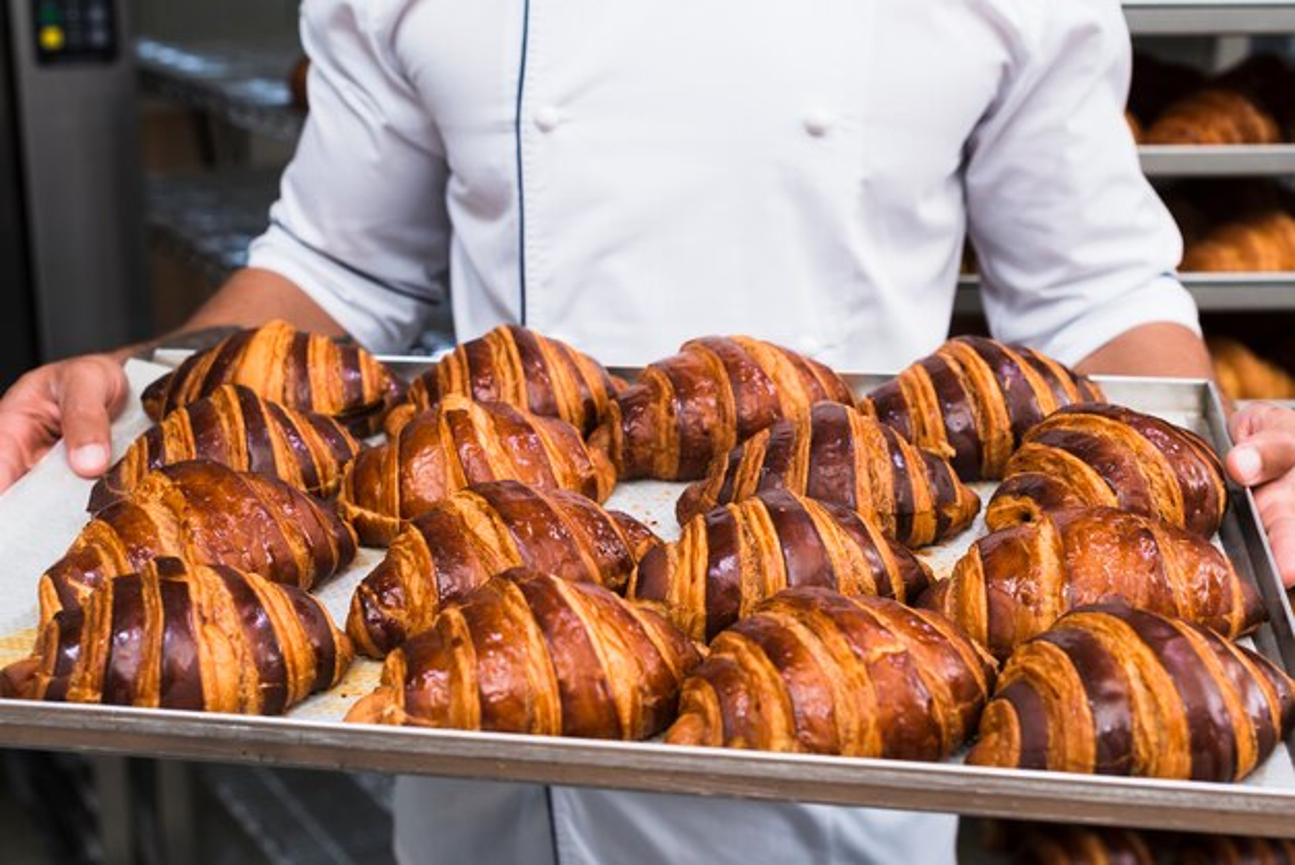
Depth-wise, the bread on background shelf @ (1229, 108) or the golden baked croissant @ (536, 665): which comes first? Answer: golden baked croissant
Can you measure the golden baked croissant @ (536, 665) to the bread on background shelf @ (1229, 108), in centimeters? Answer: 85.5
